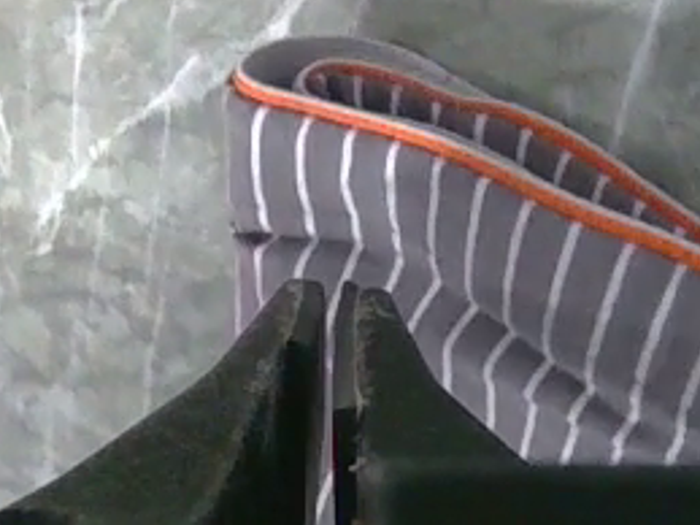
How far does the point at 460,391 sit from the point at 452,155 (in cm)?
3.6

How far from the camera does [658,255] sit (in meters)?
0.140

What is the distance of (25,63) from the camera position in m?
0.235

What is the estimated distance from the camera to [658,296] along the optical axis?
14.3 centimetres

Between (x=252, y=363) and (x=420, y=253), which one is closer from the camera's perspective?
(x=252, y=363)

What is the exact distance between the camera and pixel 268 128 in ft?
0.543

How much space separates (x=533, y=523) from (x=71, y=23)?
0.200m

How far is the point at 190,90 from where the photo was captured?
204mm

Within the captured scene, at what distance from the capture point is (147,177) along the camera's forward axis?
22.2 cm

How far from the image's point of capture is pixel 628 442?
0.155 metres

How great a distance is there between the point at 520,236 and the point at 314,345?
1.21 inches

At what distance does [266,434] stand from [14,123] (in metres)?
0.165

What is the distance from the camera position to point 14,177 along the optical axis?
0.835 feet

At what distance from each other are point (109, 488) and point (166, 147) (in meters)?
0.135

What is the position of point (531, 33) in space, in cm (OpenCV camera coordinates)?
(2.4, -3.0, 15.3)

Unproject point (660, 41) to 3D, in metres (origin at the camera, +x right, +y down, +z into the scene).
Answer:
(0.038, -0.027, 0.141)

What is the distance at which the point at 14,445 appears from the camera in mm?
304

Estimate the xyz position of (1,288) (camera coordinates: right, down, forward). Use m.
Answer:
(-0.081, 0.006, 0.277)

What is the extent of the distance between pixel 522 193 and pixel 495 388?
0.031m
